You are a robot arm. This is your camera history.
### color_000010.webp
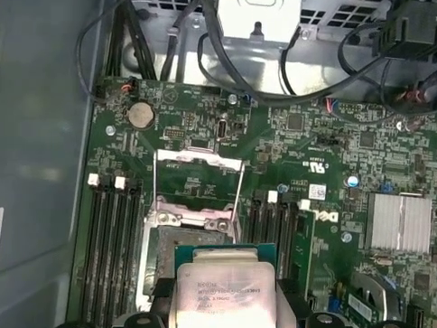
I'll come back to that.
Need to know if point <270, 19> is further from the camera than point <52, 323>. No.
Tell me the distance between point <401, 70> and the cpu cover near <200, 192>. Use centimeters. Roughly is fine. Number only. 19
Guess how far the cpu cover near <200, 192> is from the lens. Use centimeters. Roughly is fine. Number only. 28
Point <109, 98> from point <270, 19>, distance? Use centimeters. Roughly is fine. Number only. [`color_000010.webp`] 13
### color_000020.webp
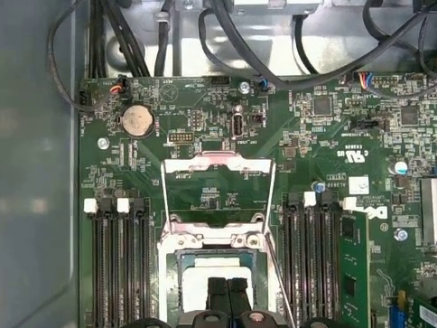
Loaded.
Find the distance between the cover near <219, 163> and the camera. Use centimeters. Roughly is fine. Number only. 24
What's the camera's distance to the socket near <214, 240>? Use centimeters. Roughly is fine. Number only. 23
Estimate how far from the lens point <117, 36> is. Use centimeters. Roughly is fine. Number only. 25
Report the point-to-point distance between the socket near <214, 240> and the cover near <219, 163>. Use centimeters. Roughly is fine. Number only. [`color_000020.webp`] 5
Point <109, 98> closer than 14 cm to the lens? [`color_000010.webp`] No.
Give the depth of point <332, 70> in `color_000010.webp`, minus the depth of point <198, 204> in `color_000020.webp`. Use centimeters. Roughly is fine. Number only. 7
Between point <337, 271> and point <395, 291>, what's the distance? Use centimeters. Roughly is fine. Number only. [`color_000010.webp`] 7
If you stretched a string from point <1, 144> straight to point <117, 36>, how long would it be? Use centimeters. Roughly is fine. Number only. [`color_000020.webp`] 13
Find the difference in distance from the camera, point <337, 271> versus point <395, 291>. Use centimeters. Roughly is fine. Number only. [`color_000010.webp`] 6
